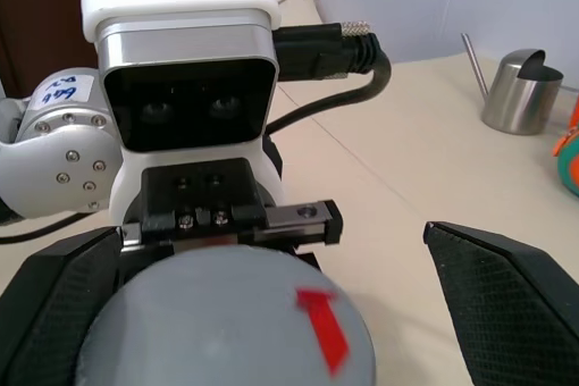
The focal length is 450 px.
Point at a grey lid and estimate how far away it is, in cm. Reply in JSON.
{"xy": [204, 378], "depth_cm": 6.7}
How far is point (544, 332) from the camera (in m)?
0.064
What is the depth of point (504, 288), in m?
0.073
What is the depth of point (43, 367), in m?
0.063
